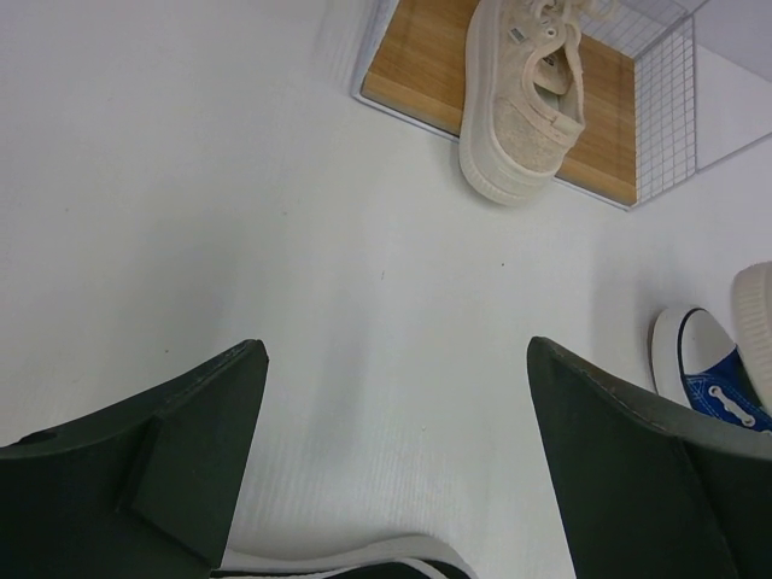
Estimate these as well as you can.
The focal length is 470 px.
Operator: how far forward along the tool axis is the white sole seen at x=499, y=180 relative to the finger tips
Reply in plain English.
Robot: Approx. 0.225 m.
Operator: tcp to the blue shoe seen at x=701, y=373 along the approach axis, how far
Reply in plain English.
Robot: Still 0.123 m.
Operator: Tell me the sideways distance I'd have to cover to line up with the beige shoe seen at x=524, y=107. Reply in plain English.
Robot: About 0.092 m right, I think.
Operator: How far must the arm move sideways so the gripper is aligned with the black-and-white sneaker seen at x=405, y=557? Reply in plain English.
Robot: It comes to 0.007 m right.
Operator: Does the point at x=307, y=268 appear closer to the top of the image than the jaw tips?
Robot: Yes.
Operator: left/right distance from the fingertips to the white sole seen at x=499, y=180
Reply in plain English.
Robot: I'd say 0.082 m right.
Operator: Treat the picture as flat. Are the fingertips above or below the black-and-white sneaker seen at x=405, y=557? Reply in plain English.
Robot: The fingertips appear above the black-and-white sneaker seen at x=405, y=557 in the picture.
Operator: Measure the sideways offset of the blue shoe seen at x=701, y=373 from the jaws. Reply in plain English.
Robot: It comes to 0.261 m right.
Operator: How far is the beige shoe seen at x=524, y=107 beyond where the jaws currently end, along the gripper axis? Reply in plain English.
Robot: That'd be 0.239 m.
